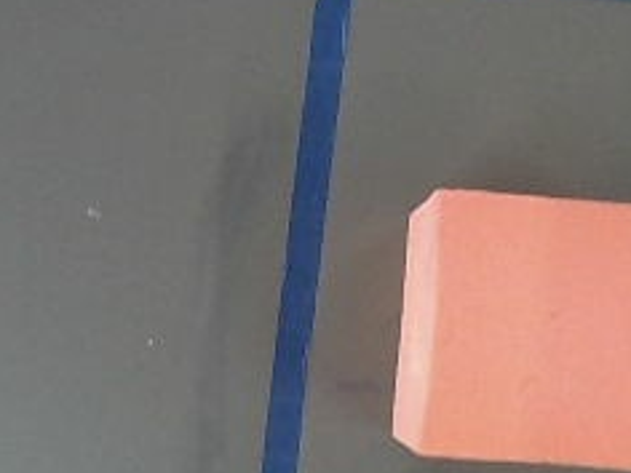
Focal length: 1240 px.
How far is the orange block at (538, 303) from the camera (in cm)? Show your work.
True span ≈ 6.1 cm
Endpoints: (526, 461), (546, 200)
Span in pixels = √((546 - 526)² + (461 - 200)²) = 262 px
Depth = focal length × true span / span in pixels = 1240 × 6.1 / 262 = 28.9 cm
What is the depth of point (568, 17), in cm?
34.6
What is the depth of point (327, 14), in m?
0.344
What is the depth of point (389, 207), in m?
0.347
